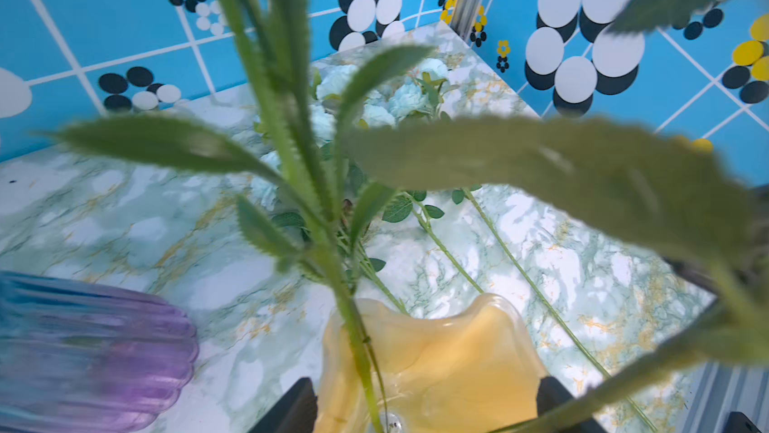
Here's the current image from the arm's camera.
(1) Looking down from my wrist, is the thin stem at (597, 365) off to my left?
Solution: no
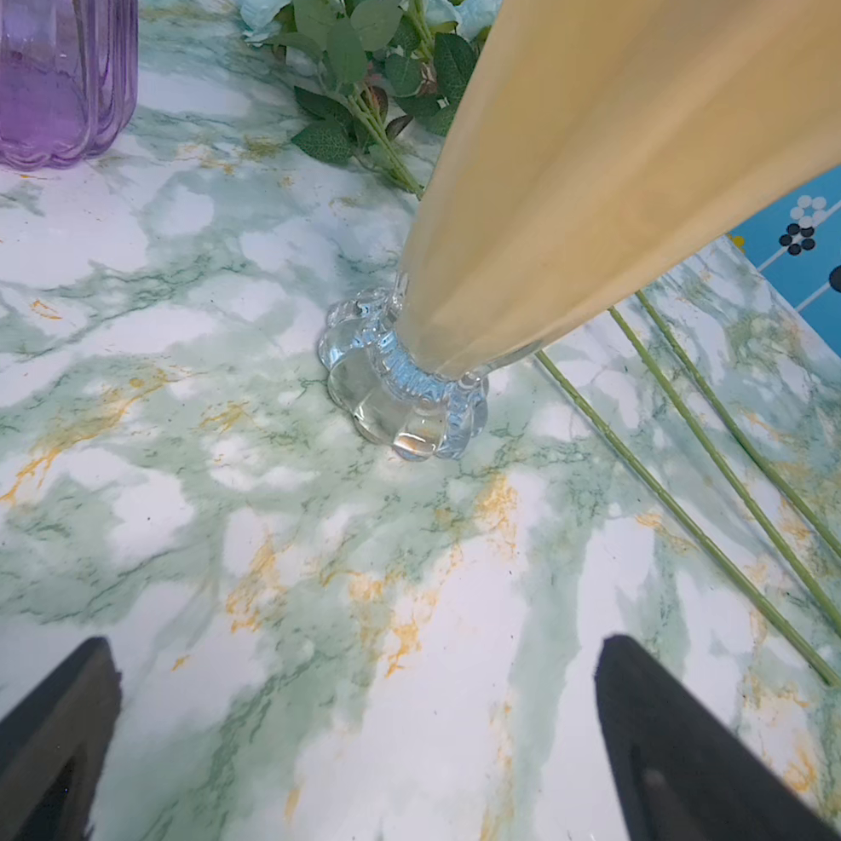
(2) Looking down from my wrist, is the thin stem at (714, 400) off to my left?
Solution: no
